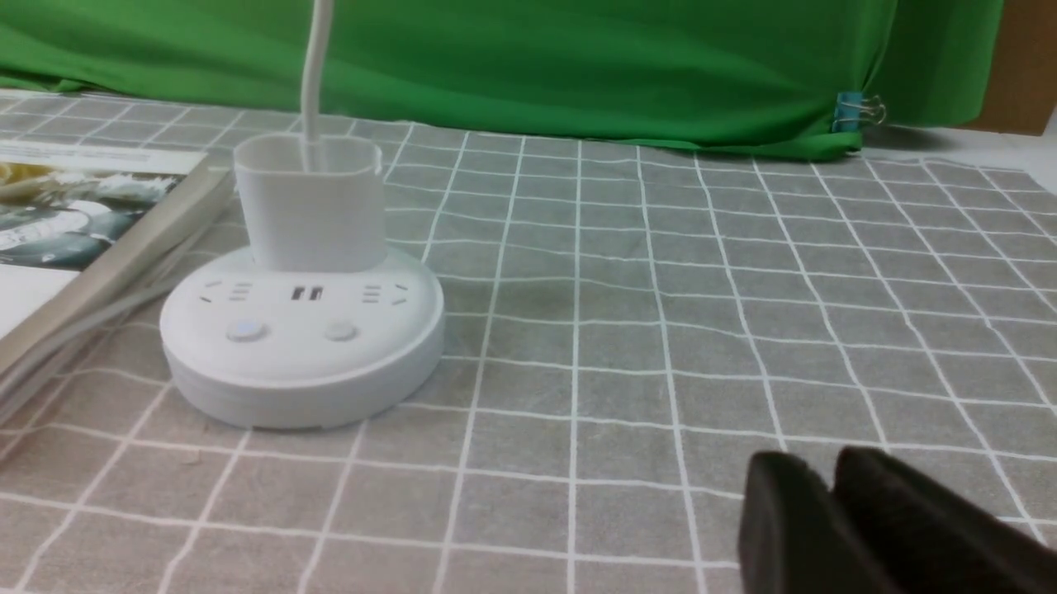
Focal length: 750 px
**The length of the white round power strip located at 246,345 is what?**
Approximately 128 millimeters.

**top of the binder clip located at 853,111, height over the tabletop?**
Approximately 56 millimeters.

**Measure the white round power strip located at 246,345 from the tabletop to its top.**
Approximately 33 millimeters.

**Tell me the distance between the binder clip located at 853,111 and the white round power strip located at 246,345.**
Approximately 513 millimeters.

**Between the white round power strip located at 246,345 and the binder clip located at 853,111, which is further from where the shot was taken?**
The binder clip.

